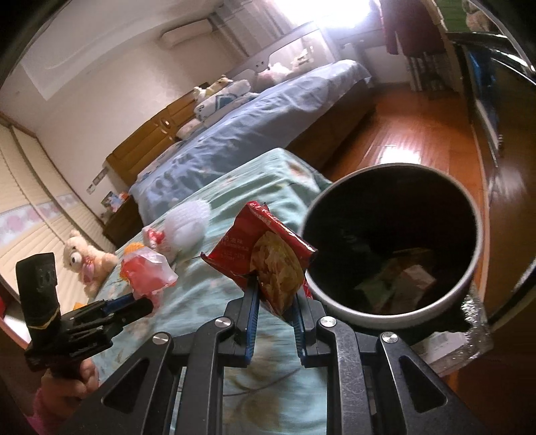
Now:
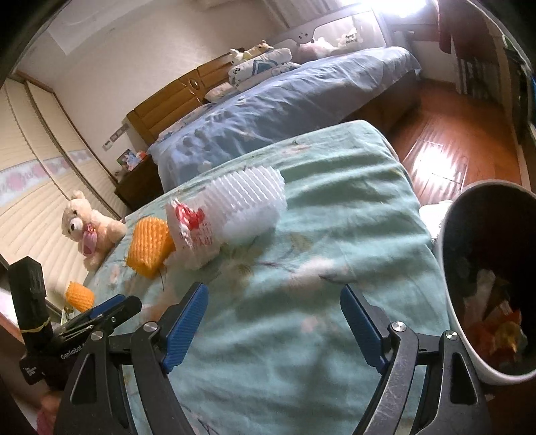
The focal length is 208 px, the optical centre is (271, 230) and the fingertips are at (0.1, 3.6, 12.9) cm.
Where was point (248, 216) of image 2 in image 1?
[186, 230]
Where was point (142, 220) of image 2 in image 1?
[128, 245]
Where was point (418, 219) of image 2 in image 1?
[285, 213]
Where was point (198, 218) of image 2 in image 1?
[161, 237]
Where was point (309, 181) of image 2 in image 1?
[228, 203]
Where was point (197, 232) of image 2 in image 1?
[160, 245]
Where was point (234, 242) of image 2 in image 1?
[182, 248]
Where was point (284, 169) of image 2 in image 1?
[217, 197]
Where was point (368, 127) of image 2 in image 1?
[277, 153]
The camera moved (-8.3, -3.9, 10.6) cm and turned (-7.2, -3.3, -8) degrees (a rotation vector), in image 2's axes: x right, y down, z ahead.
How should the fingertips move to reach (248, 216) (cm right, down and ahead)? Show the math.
Same point in image 1: (186, 230)
Lens distortion: too large to triangulate
Estimated depth ≈ 17.9 cm
Right of the camera = (x − centre x) × depth ÷ focal length = (248 − 271) × 17.9 ÷ 208 = -2.0 cm
Down from the camera = (y − centre y) × depth ÷ focal length = (216 − 230) × 17.9 ÷ 208 = -1.2 cm
From the fingertips = (right, down, depth) − fingertips = (-2.0, -1.2, 17.9) − (0.1, 3.6, 12.9) = (-2.1, -4.8, 5.0) cm
Would the fingertips close on that exact spot? no
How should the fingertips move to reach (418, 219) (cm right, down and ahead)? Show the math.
Same point in image 1: (285, 213)
Lens distortion: too large to triangulate
Estimated depth ≈ 13.4 cm
Right of the camera ≈ 11.6 cm
Down from the camera ≈ -0.9 cm
From the fingertips = (right, down, depth) − fingertips = (11.6, -0.9, 13.4) − (0.1, 3.6, 12.9) = (11.5, -4.5, 0.5) cm
Would the fingertips close on that exact spot? no
